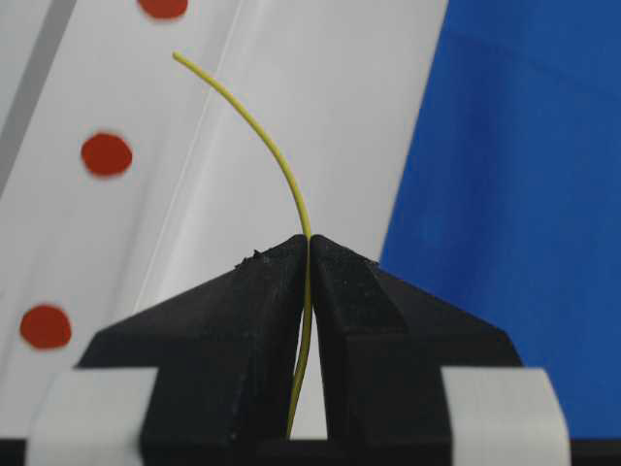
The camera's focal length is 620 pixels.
How far apart are point (269, 106) and point (500, 423) in real space, point to point?
a. 197 mm
b. 1403 mm
c. 729 mm
d. 379 mm
a. 197 mm
Please report the distance between the lens and point (576, 312).
a. 271 mm
b. 164 mm
a. 271 mm
Which object has the greater depth, point (567, 285) or point (338, 267)?
a. point (338, 267)
b. point (567, 285)
b. point (567, 285)
Could you check which is nearer to the camera, point (500, 423) or point (147, 119)?
a. point (500, 423)
b. point (147, 119)
a. point (500, 423)
how far away is point (269, 106) from the camera in this shot
a. 1038 mm
b. 504 mm
c. 245 mm
c. 245 mm
Tell me the distance between the camera and point (338, 46).
a. 255 mm
b. 519 mm
a. 255 mm
How long would a straight line from point (147, 119) to point (338, 267) be?
a. 121 mm
b. 16 mm
c. 32 mm
d. 62 mm
a. 121 mm
